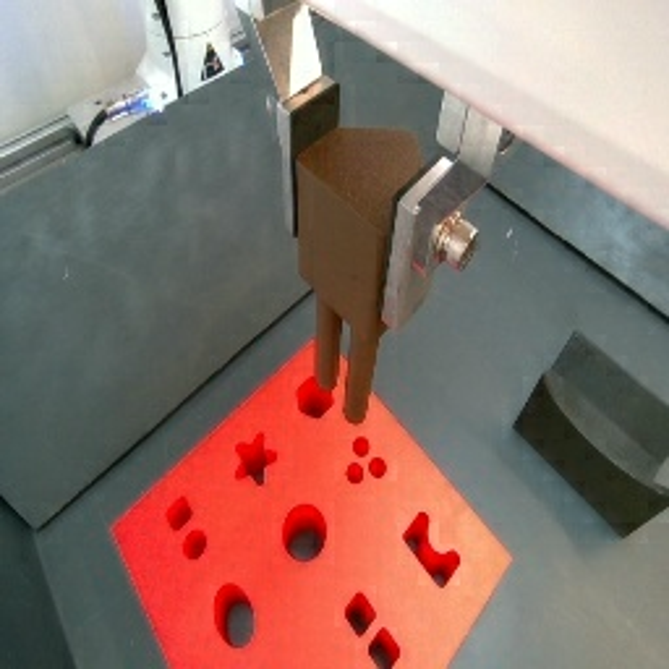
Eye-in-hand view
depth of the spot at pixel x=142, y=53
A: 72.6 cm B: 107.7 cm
A: 72.6 cm

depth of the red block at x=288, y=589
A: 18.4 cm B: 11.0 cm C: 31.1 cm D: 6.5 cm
C: 31.1 cm

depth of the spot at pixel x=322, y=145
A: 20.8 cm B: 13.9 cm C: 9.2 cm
B: 13.9 cm

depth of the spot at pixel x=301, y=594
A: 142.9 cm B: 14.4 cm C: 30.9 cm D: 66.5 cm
C: 30.9 cm

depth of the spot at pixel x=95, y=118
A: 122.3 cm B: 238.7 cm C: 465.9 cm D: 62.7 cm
D: 62.7 cm

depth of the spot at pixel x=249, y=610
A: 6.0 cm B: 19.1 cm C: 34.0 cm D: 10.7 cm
C: 34.0 cm

